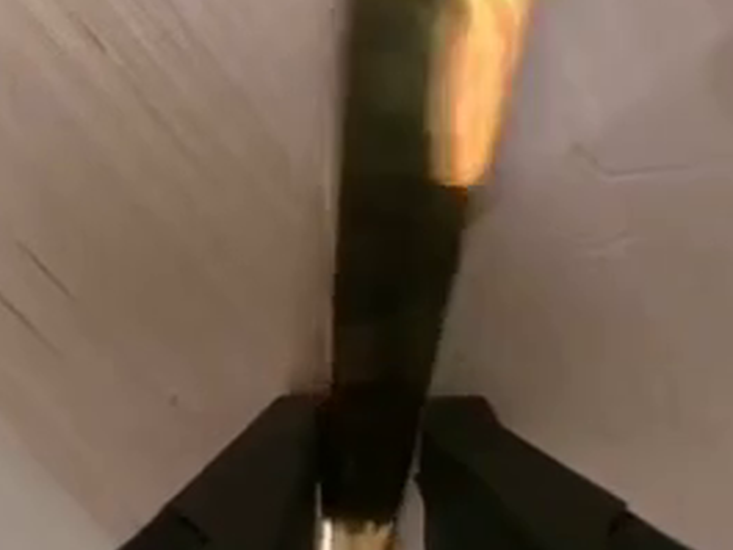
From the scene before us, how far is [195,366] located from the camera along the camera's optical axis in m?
0.10

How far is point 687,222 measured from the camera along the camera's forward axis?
0.331 feet

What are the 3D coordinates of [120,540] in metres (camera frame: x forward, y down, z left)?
(0.103, 0.031, 0.029)

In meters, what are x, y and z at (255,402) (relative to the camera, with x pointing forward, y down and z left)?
(0.101, 0.014, 0.013)

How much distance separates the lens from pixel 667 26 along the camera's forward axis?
3.76 inches

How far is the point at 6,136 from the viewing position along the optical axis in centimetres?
9.1

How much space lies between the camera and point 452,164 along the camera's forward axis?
95 millimetres

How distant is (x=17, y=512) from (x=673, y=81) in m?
0.09

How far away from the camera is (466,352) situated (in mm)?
101

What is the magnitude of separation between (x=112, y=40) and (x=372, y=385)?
4.5 centimetres

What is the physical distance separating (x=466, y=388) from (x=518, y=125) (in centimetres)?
2.9

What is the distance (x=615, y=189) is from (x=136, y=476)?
0.06m

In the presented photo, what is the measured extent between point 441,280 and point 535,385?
0.02 meters

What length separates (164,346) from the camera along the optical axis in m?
0.10

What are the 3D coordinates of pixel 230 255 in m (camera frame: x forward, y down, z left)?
(0.097, -0.002, 0.015)

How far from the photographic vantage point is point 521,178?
0.10m

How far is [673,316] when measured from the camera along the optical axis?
10.3 cm
